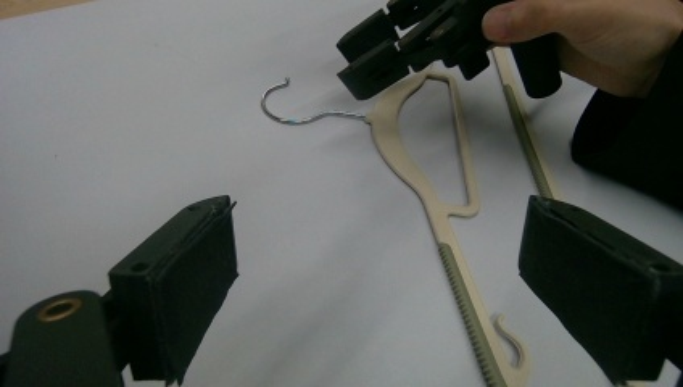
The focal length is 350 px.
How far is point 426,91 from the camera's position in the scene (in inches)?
11.43

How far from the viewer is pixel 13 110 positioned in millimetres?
223

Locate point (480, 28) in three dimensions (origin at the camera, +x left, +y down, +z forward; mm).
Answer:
(-73, -87, 184)

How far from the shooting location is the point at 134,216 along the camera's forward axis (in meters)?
0.185

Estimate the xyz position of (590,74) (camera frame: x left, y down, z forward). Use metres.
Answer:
(-0.157, -0.075, 0.219)

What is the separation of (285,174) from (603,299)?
6.82 inches

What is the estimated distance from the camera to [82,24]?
0.965ft

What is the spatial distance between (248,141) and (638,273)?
8.24 inches

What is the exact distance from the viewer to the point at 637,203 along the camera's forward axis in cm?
23.5

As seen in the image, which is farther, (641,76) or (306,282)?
(641,76)

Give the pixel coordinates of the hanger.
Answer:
[438,218]

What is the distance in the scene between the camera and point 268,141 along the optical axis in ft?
0.763

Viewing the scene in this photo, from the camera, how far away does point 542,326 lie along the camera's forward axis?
172 millimetres

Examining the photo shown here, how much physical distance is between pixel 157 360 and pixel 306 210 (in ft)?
0.459

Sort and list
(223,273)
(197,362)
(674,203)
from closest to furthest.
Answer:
1. (223,273)
2. (197,362)
3. (674,203)

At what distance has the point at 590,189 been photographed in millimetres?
238

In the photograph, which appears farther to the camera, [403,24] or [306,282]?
[403,24]

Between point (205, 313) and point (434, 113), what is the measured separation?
0.237m
